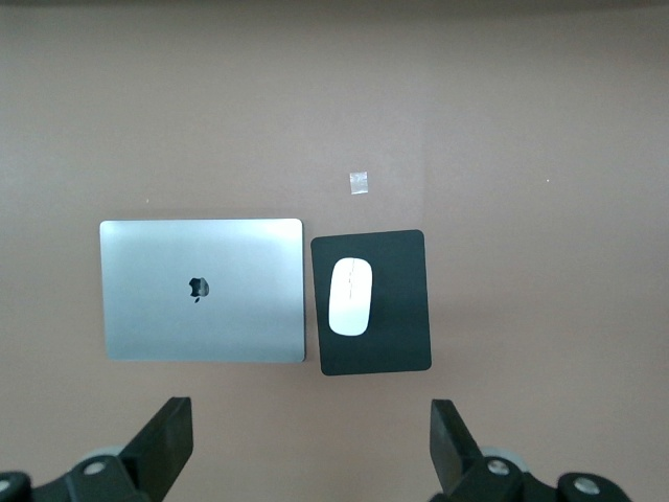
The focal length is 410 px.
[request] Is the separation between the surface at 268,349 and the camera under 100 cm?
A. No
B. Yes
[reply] B
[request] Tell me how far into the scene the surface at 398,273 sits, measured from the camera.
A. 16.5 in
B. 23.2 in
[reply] B
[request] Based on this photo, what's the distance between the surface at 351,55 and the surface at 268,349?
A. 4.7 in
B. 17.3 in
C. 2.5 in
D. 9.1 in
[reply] B
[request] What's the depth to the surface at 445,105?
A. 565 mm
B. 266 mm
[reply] A
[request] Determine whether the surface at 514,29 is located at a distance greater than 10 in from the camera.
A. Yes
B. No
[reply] A
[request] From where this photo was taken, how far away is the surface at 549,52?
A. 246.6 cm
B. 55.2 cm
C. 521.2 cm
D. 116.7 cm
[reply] B
